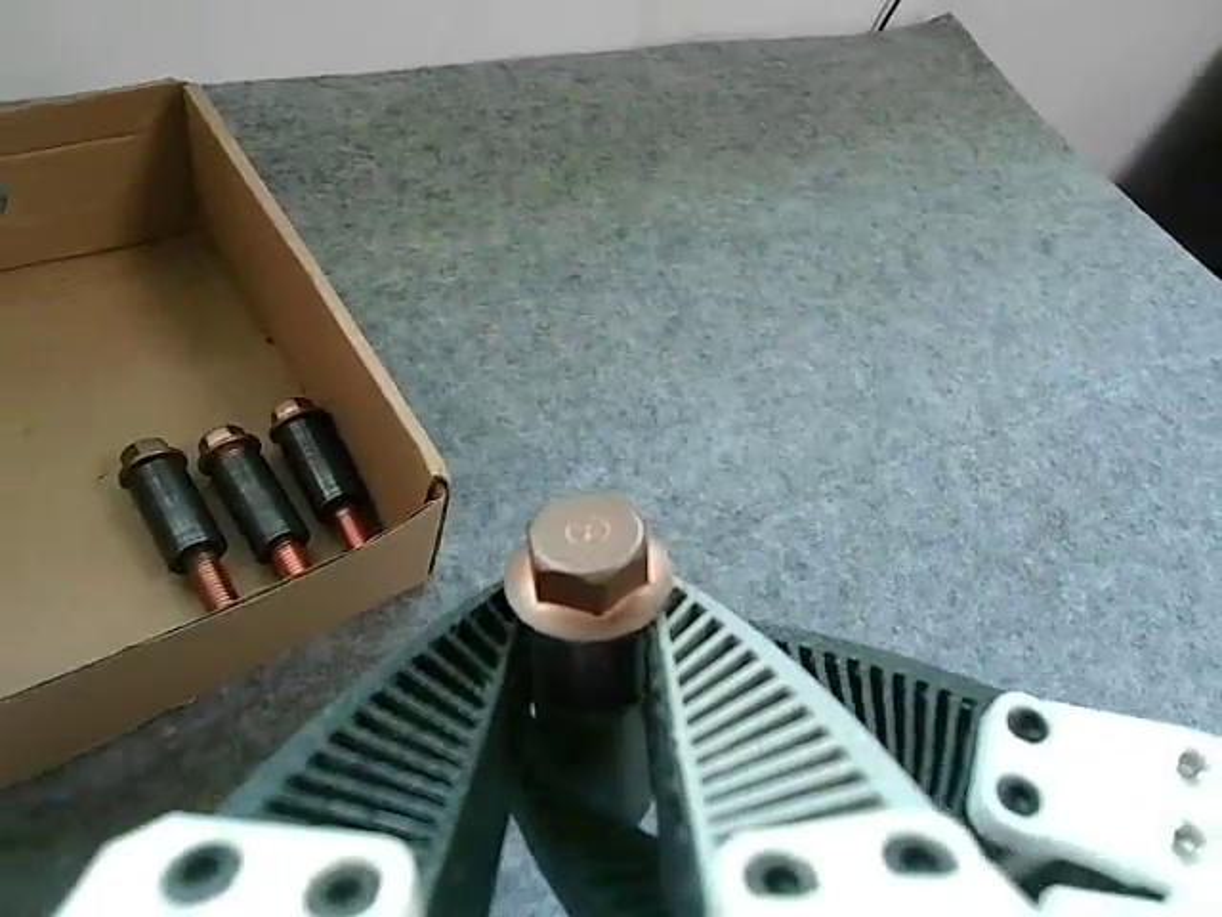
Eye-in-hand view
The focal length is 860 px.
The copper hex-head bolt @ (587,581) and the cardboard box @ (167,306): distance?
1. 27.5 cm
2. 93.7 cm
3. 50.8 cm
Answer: 1
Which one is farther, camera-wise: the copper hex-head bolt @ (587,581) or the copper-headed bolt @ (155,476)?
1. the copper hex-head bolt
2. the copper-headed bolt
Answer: 2
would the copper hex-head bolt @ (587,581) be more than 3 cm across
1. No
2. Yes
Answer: 1
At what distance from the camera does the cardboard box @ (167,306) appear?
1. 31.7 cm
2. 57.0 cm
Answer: 1
